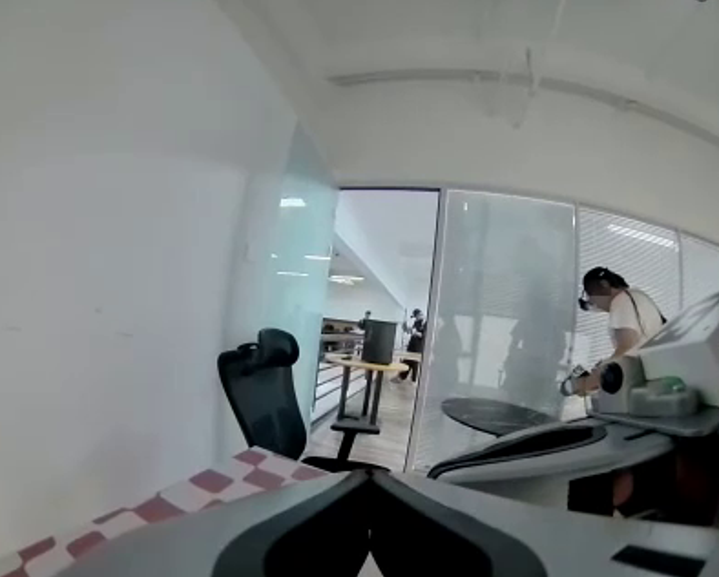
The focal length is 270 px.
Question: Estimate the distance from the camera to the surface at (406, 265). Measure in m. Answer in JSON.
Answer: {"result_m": 2.82}

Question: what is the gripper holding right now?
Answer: nothing

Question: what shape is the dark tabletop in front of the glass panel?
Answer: round

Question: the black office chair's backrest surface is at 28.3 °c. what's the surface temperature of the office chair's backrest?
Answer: 28.3 °c

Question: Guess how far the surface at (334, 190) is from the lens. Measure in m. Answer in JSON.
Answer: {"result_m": 2.29}

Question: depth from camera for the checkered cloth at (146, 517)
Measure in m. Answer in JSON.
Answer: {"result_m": 0.29}

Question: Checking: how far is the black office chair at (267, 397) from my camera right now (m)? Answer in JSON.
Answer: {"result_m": 1.02}

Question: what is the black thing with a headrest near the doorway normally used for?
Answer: it's used for sitting on, usually at a desk.

